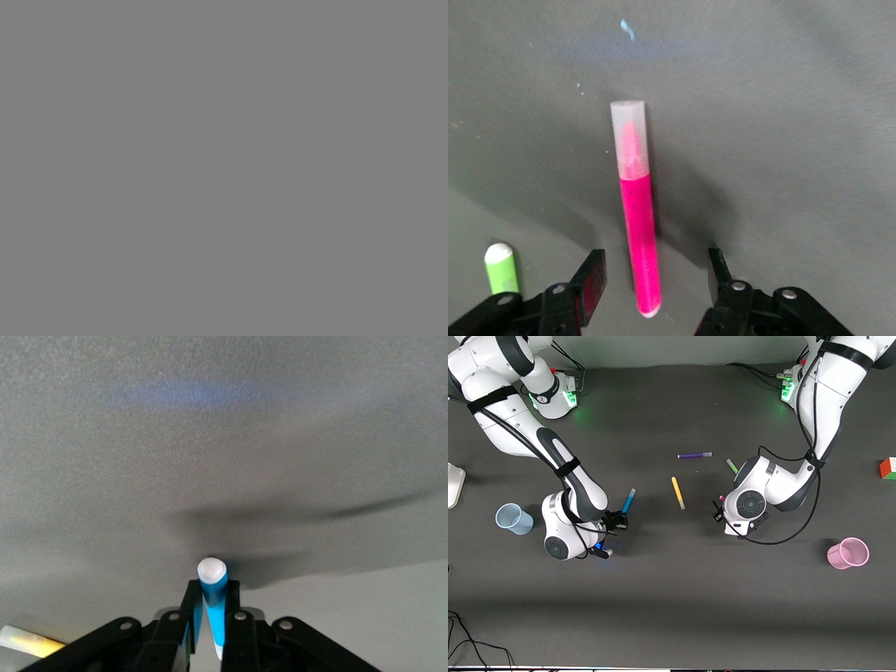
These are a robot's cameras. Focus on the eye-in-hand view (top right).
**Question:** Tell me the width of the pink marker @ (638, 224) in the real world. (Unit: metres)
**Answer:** 0.016 metres

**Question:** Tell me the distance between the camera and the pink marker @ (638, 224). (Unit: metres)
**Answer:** 0.141 metres

